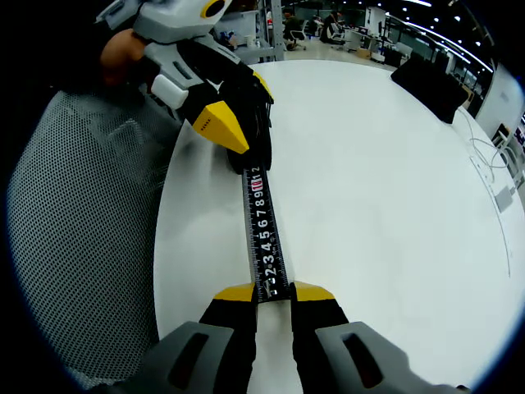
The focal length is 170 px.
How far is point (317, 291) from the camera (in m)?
0.089
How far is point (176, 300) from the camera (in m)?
0.122
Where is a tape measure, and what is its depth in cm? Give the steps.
Location: (268, 270)
Edges: (247, 237), (277, 231)
Size in the image = √((277 - 247)² + (237 - 231)²) = 31 px
Actual size ≈ 2.4 cm
Distance from the camera = focal length · actual size / size in the image = 170 · 2.4 / 31 = 13.2 cm
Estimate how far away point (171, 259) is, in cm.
14.2
